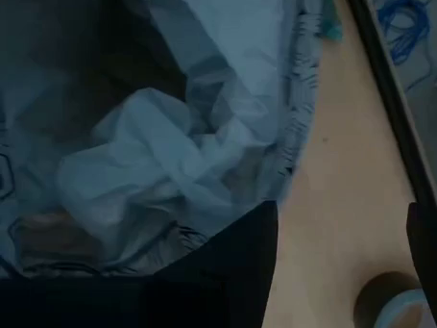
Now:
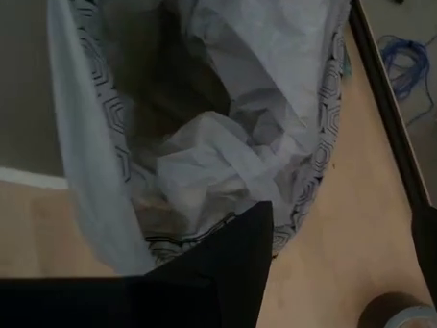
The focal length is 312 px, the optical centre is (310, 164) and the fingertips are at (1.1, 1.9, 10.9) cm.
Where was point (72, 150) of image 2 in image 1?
out of view
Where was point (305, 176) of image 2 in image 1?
[272, 167]
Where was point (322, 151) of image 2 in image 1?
[293, 134]
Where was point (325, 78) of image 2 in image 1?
[295, 39]
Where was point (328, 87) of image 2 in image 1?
[300, 51]
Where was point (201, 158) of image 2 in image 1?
[121, 155]
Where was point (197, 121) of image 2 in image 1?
[124, 104]
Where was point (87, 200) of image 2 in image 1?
out of view
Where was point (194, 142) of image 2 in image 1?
[115, 134]
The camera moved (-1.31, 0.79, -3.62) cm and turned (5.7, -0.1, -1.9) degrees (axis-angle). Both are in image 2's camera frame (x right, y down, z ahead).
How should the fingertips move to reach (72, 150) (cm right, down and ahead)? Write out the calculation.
Match in image 1: out of view, so can't triangulate
Depth ≈ 10.6 cm
Right of the camera = (x - centre x) * depth / focal length = (72 - 310) * 10.6 / 312 = -8.1 cm
Down from the camera = (y - centre y) * depth / focal length = (150 - 164) * 10.6 / 312 = -0.5 cm
Offset = (right, down, depth) - fingertips = (-8.1, -0.5, 10.6) - (1.1, 1.9, 10.9) = (-9.2, -2.4, -0.3) cm
Between the fingers? no
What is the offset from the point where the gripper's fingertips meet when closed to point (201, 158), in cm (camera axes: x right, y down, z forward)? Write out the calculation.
Match in image 1: (121, 155)
Lens distortion: small
Without the rotation = (121, 155) rotated by (-5.7, 0.1, 1.9) degrees = (121, 180)
Disparity in x = 121 - 201 = -80 px
Pixels from centre = 121 - 310 = -189 px
Depth = (focal length * move right - pixels from centre * move ahead) / disparity = (312 * (-1.31) - (-189) * (-3.62)) / (-80) = (-408.72 - 684.18) / (-80) = -1092.9 / (-80) = 13.7 cm
Right of the camera = (x - centre x) * depth / focal length = (201 - 310) * 13.7 / 312 = -4.8 cm
Down from the camera = (y - centre y) * depth / focal length = (158 - 164) * 13.7 / 312 = -0.3 cm
Offset = (right, down, depth) - fingertips = (-4.8, -0.3, 13.7) - (1.1, 1.9, 10.9) = (-5.9, -2.2, 2.8) cm
Between the fingers? no
